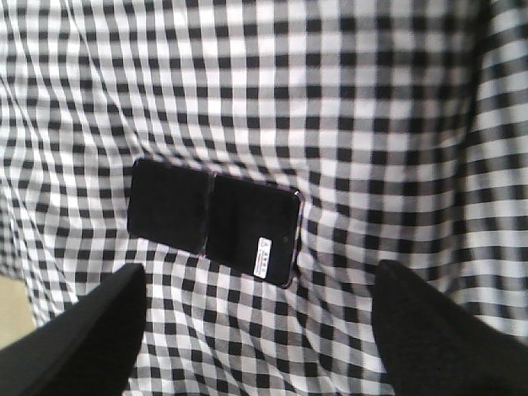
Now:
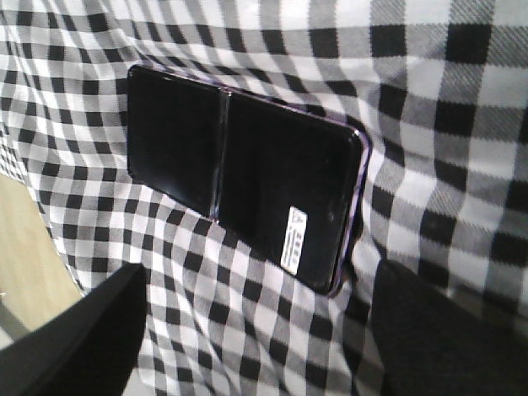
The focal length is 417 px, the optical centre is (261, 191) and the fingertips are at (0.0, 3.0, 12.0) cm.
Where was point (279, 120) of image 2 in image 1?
[250, 189]
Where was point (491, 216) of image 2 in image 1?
[362, 227]
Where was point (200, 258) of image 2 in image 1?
[193, 282]
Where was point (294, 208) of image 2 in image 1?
[262, 238]
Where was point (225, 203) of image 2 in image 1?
[211, 242]
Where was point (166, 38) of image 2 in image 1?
[176, 142]
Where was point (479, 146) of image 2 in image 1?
[353, 195]
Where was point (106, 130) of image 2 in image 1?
[113, 200]
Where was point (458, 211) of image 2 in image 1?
[348, 226]
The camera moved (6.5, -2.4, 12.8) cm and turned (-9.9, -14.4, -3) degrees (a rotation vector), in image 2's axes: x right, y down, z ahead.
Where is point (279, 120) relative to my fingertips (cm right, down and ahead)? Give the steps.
Same point in image 1: (250, 189)
Lens distortion: small
With the camera's turn undone = (250, 189) rotated by (9.9, 14.4, 3) degrees = (359, 117)
Parallax in x = 359 - 279 = 80 px
Pixels from centre = 359 - 261 = 98 px
Depth = (focal length * move right - pixels from centre * move ahead) / parallax = (417 * 6.5 - 98 * 12.8) / 80 = (2710.5 - 1254.4) / 80 = 1456.1 / 80 = 18.2 cm
Right of the camera = (x - centre x) * depth / focal length = (279 - 261) * 18.2 / 417 = 0.8 cm
Down from the camera = (y - centre y) * depth / focal length = (120 - 191) * 18.2 / 417 = -3.1 cm
From the fingertips = (right, down, depth) - fingertips = (0.8, -3.1, 18.2) - (0.0, 3.0, 12.0) = (0.8, -6.1, 6.2) cm
Is that point where the fingertips would close? no
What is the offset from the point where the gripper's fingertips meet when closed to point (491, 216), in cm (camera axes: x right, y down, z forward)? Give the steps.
Same point in image 1: (362, 227)
Lens distortion: small
With the camera's turn undone = (362, 227) rotated by (9.9, 14.4, 3) degrees = (483, 163)
Parallax in y = 163 - 216 = -53 px
Pixels from centre = 163 - 191 = -28 px
Depth = (focal length * move down - pixels from centre * move ahead) / parallax = (417 * (-2.4) - (-28) * 12.8) / (-53) = (-1000.8 - (-358.4)) / (-53) = -642.4 / (-53) = 12.1 cm
Right of the camera = (x - centre x) * depth / focal length = (491 - 261) * 12.1 / 417 = 6.7 cm
Down from the camera = (y - centre y) * depth / focal length = (216 - 191) * 12.1 / 417 = 0.7 cm
From the fingertips = (right, down, depth) - fingertips = (6.7, 0.7, 12.1) - (0.0, 3.0, 12.0) = (6.7, -2.3, 0.1) cm
Is that point where the fingertips would close? no
